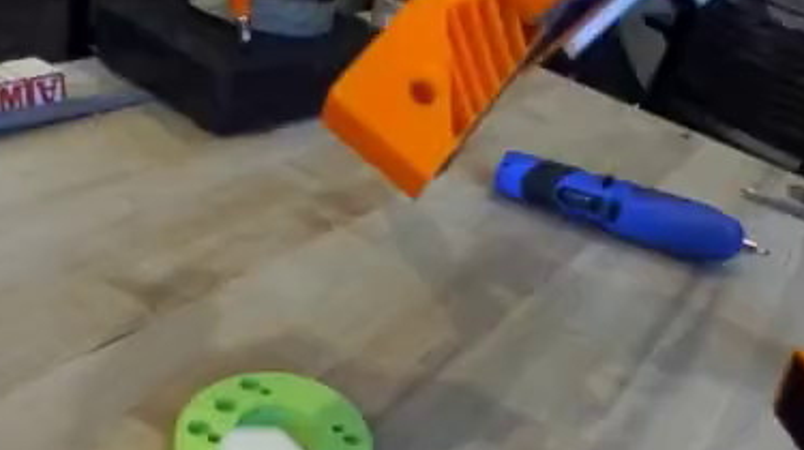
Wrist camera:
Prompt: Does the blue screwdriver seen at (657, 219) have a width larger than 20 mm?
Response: Yes.

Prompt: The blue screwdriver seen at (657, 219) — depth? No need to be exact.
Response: Approx. 61 cm.

